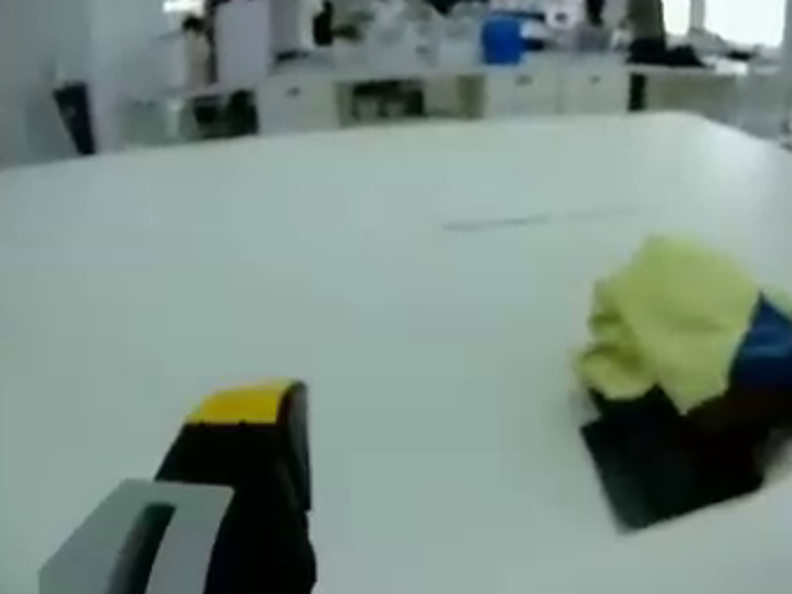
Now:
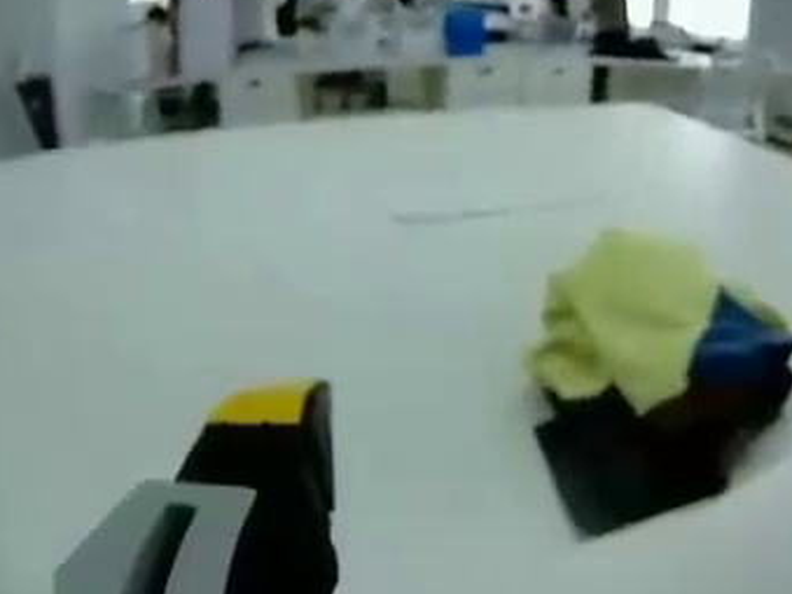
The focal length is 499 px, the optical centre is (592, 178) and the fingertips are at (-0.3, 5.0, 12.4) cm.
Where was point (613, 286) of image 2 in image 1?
[656, 292]
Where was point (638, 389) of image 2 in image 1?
[681, 390]
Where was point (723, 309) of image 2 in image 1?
[762, 315]
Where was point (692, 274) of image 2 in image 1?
[732, 280]
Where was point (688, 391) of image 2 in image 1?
[728, 392]
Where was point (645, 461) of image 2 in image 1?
[690, 462]
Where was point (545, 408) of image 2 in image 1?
[591, 408]
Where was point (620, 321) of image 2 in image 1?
[663, 325]
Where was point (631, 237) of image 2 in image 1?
[673, 244]
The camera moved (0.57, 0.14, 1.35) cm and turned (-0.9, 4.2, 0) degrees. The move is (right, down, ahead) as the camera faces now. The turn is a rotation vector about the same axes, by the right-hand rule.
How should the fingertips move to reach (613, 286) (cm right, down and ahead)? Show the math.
Same point in image 1: (656, 292)
Lens distortion: small
With the camera's turn undone = (656, 292) rotated by (0.9, -4.2, 0) degrees = (619, 283)
Shift in x = 619 - 613 = 6 px, too small to triangulate
Depth: about 32.9 cm
Right of the camera = (x - centre x) * depth / focal length = (613 - 592) * 32.9 / 499 = 1.4 cm
Down from the camera = (y - centre y) * depth / focal length = (286 - 178) * 32.9 / 499 = 7.1 cm
Offset = (right, down, depth) - fingertips = (1.4, 7.1, 32.9) - (-0.3, 5.0, 12.4) = (1.7, 2.1, 20.5) cm
If I closed now, would that point be between the fingertips? no
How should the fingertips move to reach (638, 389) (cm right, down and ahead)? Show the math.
Same point in image 1: (681, 390)
Lens distortion: too large to triangulate
Depth: about 26.4 cm
Right of the camera: about 2.6 cm
Down from the camera: about 11.9 cm
Offset = (right, down, depth) - fingertips = (2.6, 11.9, 26.4) - (-0.3, 5.0, 12.4) = (2.9, 6.9, 14.0) cm
If I closed now, would that point be between the fingertips? no
